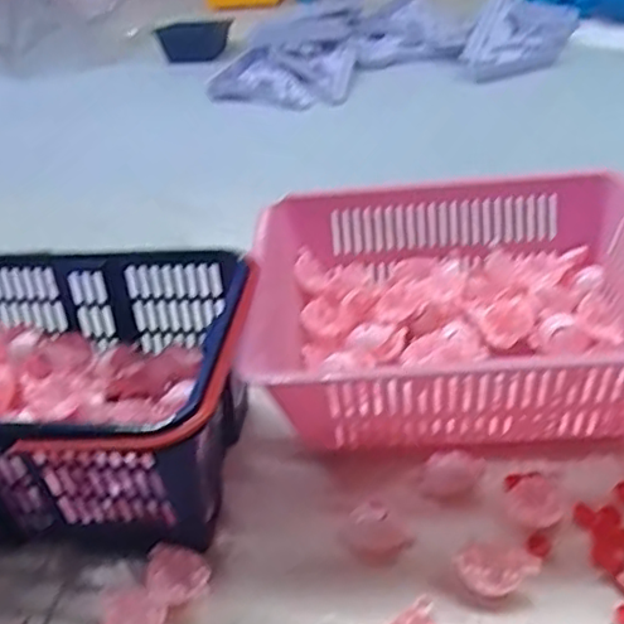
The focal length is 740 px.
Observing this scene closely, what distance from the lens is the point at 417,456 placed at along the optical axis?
1.478ft

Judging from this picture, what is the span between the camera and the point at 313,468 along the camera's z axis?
0.464 metres

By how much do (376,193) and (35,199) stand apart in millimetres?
1018

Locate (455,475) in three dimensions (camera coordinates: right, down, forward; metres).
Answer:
(0.084, 0.095, 0.438)

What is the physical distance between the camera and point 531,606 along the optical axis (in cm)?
37.9

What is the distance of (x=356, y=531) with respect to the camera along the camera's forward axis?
41.1cm

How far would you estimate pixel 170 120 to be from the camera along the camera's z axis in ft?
4.868

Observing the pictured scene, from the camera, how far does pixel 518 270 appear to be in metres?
0.550

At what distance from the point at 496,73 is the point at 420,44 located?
128 millimetres

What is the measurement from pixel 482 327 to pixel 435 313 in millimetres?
34

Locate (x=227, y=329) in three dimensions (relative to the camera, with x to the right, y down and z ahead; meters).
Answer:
(-0.045, 0.009, 0.400)

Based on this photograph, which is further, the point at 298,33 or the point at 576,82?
the point at 298,33

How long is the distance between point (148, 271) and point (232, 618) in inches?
8.43

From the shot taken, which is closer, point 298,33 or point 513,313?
point 513,313

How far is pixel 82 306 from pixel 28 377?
0.187 ft

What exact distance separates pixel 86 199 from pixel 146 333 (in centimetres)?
104.5

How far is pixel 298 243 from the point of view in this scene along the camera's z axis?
55.7 centimetres

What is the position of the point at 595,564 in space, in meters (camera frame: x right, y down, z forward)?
(0.146, 0.130, 0.388)

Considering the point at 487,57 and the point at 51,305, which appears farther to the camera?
the point at 487,57

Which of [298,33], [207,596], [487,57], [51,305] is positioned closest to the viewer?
[207,596]

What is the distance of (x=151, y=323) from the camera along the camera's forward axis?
1.640 feet

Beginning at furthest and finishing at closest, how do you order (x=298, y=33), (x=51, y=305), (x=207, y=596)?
(x=298, y=33)
(x=51, y=305)
(x=207, y=596)

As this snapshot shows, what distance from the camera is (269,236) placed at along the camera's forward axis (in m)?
0.534
